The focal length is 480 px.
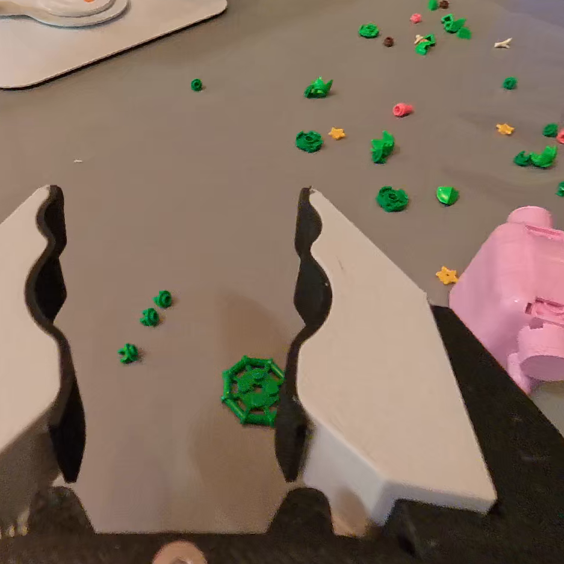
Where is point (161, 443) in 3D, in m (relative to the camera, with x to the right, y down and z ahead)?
(-0.047, 0.060, 0.182)

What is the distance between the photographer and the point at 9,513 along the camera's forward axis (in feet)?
0.205

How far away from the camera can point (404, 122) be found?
33.3cm

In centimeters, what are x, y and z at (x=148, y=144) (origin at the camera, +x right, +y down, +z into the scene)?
(-8.4, -8.6, 28.3)

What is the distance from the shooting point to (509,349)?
0.203 metres

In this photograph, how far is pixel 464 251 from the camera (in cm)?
26.9

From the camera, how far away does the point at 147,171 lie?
0.269m

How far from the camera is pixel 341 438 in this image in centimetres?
7.3

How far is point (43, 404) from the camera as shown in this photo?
0.223 ft

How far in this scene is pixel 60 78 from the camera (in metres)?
0.312

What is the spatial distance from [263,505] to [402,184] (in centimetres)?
19.3

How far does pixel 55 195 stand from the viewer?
116 millimetres

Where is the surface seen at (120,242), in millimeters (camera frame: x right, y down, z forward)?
(-84, -21, 235)
